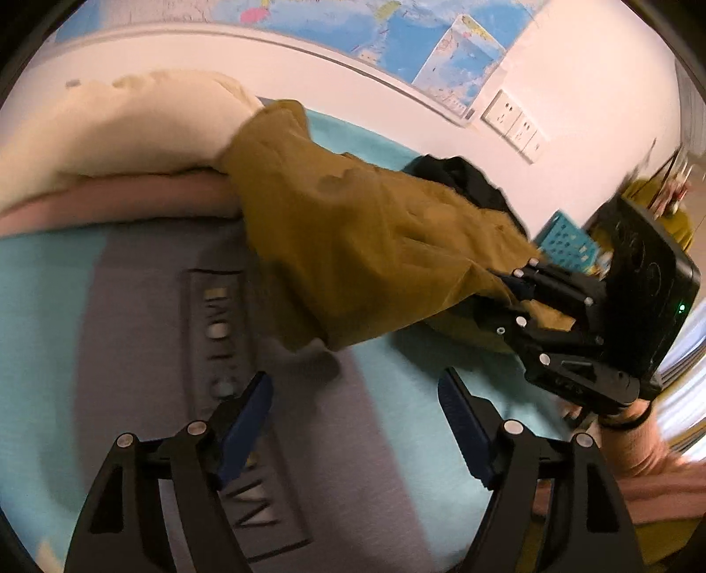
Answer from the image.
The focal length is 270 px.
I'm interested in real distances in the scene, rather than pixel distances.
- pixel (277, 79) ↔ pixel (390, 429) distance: 43.4 centimetres.
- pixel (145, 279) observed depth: 12.3 centimetres.
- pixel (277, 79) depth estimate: 28.3 centimetres.
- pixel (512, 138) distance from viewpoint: 45.2 centimetres.
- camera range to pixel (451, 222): 27.1 centimetres.
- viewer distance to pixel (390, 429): 13.3 centimetres.
